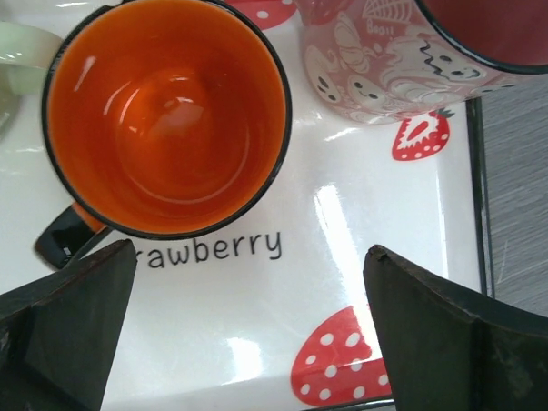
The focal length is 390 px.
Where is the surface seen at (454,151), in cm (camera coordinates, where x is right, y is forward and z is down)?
(11.0, 24.4, -3.3)

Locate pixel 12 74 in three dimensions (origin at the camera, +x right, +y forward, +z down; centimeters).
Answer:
(-12.6, 18.1, -6.3)

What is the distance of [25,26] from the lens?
0.143 m

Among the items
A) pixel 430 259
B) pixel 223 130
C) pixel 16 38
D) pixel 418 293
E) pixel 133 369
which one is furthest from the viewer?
pixel 430 259

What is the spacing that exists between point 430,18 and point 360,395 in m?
0.210

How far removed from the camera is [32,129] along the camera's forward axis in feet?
0.678

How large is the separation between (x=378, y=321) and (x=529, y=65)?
9.2cm

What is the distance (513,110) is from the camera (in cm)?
25.7

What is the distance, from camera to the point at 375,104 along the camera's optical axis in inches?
7.29

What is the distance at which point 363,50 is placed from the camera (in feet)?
0.502

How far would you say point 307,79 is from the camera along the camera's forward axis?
9.05 inches

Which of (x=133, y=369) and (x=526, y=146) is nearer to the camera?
(x=133, y=369)

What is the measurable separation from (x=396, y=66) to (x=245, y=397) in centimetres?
19.8

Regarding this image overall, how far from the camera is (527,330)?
7.1 centimetres

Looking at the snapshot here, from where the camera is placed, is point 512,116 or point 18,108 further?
point 512,116

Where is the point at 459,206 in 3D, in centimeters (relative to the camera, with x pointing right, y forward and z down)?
(11.4, 24.6, 0.1)

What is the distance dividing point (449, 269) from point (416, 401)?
16.2 cm

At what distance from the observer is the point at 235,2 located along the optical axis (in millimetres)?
220

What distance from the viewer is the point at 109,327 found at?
0.123 m

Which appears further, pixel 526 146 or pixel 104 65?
pixel 526 146

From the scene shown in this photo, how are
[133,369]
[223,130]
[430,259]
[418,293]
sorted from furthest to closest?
[430,259], [133,369], [223,130], [418,293]

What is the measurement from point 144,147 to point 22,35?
6.8 centimetres
